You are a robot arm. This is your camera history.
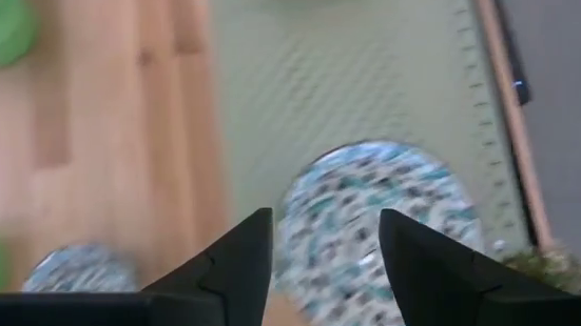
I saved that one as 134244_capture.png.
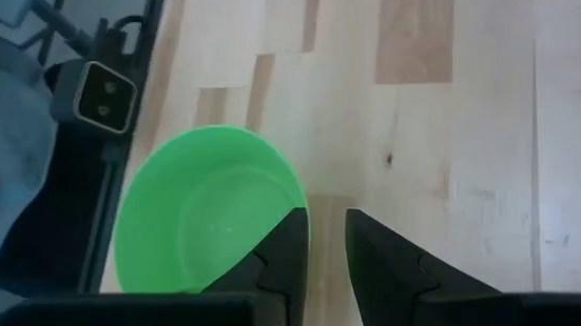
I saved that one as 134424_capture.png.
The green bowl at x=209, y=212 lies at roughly 23.4 centimeters from the camera.
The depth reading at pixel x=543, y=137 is 18.4 centimeters.
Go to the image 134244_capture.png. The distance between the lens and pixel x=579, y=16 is 115.2 centimeters.
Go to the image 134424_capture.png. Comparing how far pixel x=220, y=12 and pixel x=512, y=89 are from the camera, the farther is pixel x=220, y=12.
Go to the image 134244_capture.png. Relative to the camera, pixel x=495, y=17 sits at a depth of 43.5 centimeters.
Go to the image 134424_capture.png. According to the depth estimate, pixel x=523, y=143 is 18.7 centimeters from the camera.
